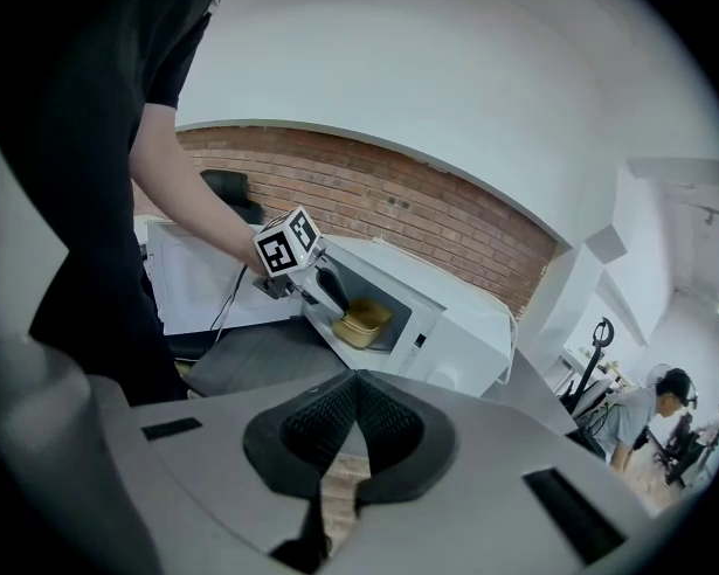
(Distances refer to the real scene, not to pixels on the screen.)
Input: How much is the distance from the spot at pixel x=209, y=324 to the spot at pixel x=526, y=262?
Output: 1491 millimetres.
Input: How much is the distance from the spot at pixel x=372, y=337 to the spot at pixel x=317, y=327?
Output: 159 millimetres.
Input: How much is the distance from the spot at pixel x=320, y=314 to the spot at pixel x=345, y=149?
Output: 798 millimetres.
